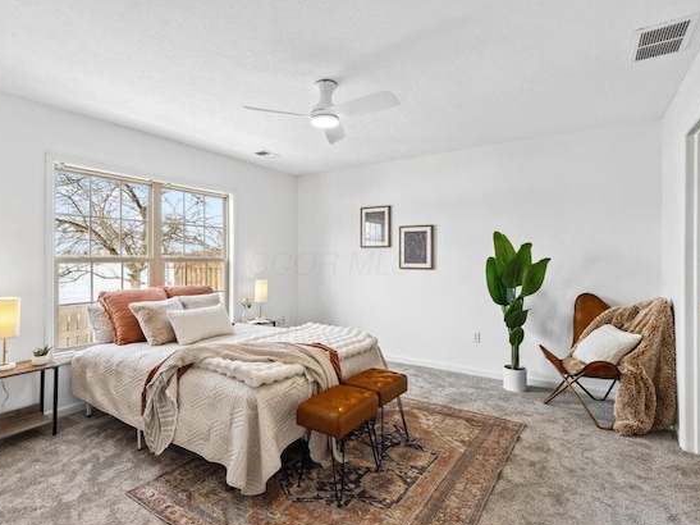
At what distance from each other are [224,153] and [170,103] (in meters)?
1.52

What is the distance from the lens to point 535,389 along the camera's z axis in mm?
4081

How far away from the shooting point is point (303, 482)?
2.29 metres

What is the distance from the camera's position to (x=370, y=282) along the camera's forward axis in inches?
212

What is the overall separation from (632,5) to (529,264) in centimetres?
224

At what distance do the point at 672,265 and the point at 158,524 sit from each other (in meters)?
4.02

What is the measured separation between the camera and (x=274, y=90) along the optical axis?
2921 mm

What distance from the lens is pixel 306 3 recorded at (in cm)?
196

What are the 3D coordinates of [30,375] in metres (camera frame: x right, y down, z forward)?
(-2.60, 0.92, 2.99)

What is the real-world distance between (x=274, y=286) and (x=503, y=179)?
10.8 feet

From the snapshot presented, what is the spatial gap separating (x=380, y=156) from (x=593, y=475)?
3794 millimetres

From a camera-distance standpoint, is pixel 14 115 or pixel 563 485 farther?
pixel 14 115

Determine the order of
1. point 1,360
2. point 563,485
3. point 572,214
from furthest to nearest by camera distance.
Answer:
point 572,214, point 1,360, point 563,485

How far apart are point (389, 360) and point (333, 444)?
2.88 m

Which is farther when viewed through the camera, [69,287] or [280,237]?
[280,237]

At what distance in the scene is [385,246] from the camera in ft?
17.1

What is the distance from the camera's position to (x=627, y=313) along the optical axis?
11.8ft

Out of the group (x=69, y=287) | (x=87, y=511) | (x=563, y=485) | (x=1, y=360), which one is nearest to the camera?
(x=87, y=511)

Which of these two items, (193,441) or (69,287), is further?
(69,287)

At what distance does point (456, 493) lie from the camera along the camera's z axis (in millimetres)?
2237

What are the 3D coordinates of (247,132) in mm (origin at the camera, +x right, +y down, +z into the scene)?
(-1051, -1325, 3878)

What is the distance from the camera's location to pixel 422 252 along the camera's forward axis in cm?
493

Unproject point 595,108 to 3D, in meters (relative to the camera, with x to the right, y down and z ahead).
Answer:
(2.12, -1.34, 3.47)
